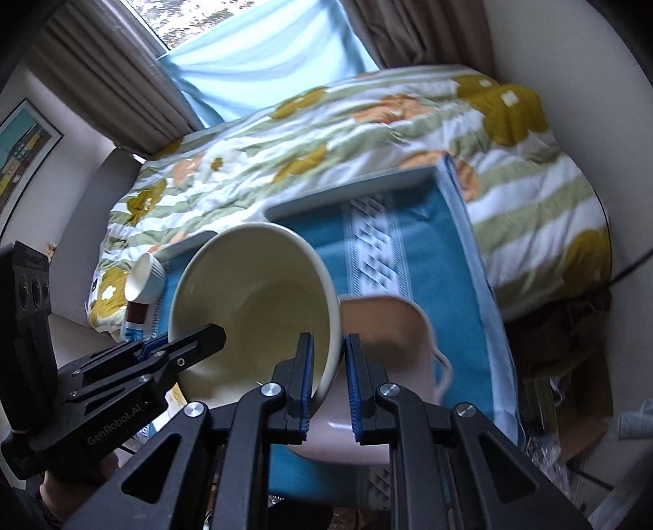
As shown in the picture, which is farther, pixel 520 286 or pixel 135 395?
pixel 520 286

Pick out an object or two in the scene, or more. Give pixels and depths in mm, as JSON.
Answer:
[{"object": "pink handled dish", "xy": [392, 331], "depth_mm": 237}]

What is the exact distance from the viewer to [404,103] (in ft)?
2.185

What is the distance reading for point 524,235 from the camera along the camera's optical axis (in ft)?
1.296

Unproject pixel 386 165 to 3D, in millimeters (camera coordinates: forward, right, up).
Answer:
(583, 152, 289)

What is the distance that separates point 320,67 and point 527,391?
1.757 metres

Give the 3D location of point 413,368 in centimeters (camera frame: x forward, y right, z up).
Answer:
(22.6, 8.6, -8.9)

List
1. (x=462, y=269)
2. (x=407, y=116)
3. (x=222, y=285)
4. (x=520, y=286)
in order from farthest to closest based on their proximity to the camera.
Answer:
(x=407, y=116) > (x=520, y=286) > (x=462, y=269) > (x=222, y=285)

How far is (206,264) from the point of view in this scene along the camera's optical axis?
14.1cm

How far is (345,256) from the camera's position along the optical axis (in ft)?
1.038

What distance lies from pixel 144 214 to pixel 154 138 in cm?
63.2

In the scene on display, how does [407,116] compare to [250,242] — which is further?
[407,116]

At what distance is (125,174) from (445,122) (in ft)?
5.475

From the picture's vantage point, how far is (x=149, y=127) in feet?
3.331

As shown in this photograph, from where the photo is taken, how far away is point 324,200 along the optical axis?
0.346 metres

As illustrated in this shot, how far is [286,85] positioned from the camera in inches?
41.85

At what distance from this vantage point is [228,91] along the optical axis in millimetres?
1061

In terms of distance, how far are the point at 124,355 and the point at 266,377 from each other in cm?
10.0
